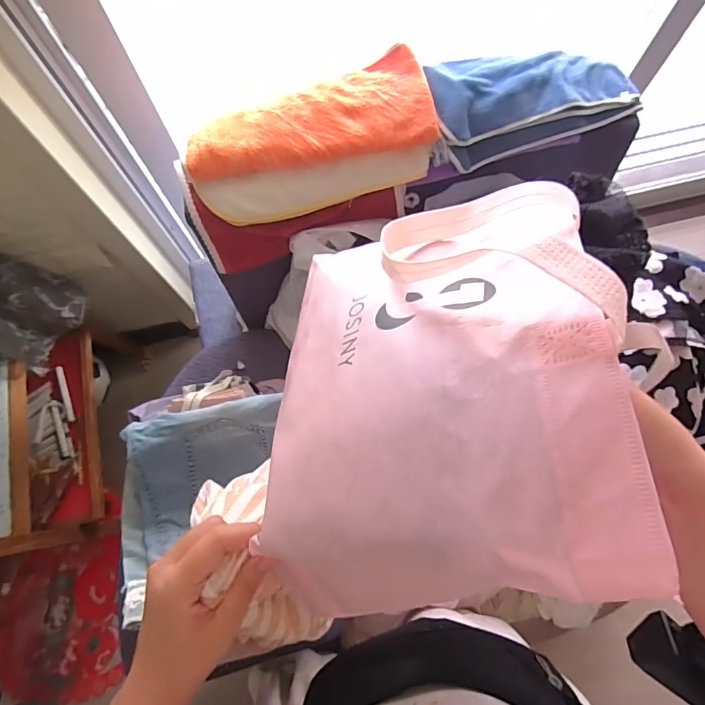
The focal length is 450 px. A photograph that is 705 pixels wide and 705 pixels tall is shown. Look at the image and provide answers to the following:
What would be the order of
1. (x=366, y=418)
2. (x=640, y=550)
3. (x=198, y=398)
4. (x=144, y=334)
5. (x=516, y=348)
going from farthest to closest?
1. (x=144, y=334)
2. (x=198, y=398)
3. (x=366, y=418)
4. (x=516, y=348)
5. (x=640, y=550)

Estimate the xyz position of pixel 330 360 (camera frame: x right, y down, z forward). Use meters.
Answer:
(-0.015, 0.006, 0.312)

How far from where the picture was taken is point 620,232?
31.6 centimetres

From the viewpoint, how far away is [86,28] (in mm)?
665

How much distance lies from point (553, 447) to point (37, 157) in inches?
33.12

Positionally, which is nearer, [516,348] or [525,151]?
[516,348]

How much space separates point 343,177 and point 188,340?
0.895 meters

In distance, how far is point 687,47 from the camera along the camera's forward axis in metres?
1.869

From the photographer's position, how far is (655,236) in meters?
1.624

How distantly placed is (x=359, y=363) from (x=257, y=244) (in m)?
0.500

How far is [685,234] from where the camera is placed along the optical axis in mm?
1605

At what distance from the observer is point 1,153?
2.225 feet

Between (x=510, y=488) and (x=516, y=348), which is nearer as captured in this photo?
(x=510, y=488)

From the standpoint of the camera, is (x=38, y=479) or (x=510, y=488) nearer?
(x=510, y=488)

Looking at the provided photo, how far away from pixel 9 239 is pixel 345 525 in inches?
37.47

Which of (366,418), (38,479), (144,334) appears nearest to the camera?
(366,418)

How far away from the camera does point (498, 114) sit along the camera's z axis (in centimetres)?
68.3

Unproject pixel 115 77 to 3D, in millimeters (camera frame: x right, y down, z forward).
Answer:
(-390, -452, 738)

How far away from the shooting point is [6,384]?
0.916 metres

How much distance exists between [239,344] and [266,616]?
1.843 ft

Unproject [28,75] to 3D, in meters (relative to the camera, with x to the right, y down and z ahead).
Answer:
(-0.471, -0.403, 0.652)

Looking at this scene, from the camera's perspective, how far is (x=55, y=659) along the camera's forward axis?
1.141m

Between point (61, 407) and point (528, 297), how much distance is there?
113.8 centimetres
